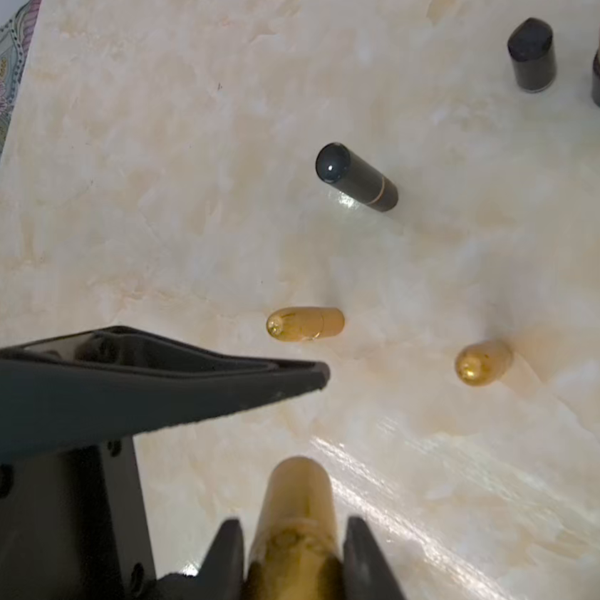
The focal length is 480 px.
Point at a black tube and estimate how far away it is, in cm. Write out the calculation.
Pixel: (533, 36)
Edges: (527, 19), (535, 91)
Size in pixels = sqrt((535 - 527)^2 + (91 - 19)^2) = 72 px
True size ≈ 3.7 cm
Distance = focal length * true size / size in pixels = 480 * 3.7 / 72 = 24.7 cm
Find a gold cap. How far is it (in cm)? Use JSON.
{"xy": [301, 321], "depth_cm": 27.3}
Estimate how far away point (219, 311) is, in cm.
37.2
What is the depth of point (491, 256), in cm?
27.3
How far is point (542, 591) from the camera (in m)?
0.247
